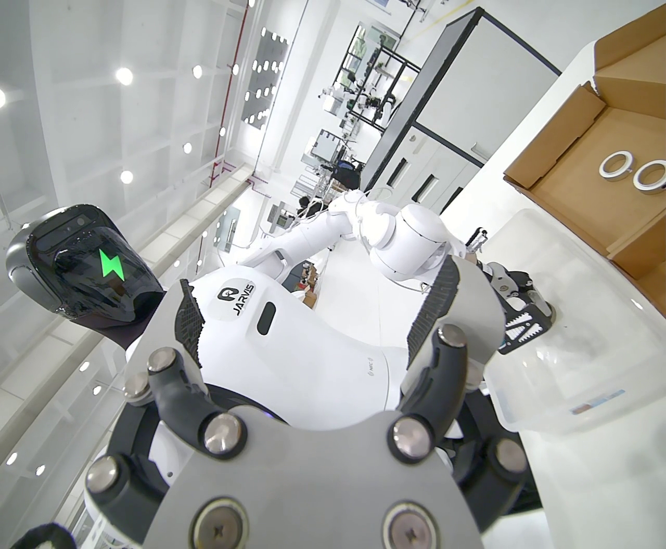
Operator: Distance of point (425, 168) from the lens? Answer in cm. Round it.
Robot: 94 cm
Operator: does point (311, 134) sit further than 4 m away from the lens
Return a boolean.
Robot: true
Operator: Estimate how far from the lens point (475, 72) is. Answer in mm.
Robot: 750 mm
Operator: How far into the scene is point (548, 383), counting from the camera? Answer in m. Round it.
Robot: 0.34 m
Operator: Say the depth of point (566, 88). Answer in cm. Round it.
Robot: 52 cm
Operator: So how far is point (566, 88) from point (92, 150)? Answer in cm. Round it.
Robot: 482 cm
